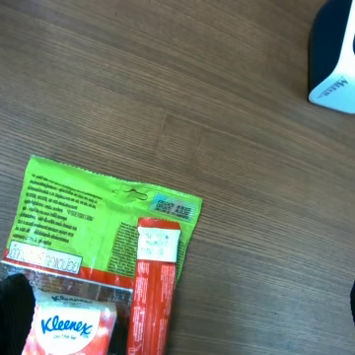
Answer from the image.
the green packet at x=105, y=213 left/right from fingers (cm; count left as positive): +6.7
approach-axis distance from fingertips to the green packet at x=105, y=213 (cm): 13.5
